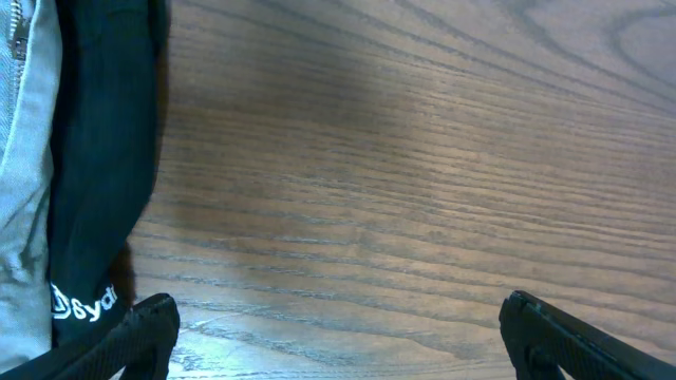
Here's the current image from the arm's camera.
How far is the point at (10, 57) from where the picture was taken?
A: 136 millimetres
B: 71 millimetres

A

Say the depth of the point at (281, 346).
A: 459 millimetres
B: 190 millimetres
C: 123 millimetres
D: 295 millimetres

B

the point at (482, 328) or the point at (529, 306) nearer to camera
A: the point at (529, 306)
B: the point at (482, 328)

A

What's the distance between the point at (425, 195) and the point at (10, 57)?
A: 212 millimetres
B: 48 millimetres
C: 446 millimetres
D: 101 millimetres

A

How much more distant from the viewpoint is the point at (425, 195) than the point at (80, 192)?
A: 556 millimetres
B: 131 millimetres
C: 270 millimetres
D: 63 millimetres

D

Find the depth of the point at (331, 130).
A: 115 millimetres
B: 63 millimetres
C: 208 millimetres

C

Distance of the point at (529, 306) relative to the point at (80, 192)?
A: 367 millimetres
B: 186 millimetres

B

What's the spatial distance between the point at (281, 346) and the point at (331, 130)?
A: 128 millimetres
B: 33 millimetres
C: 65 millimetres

A

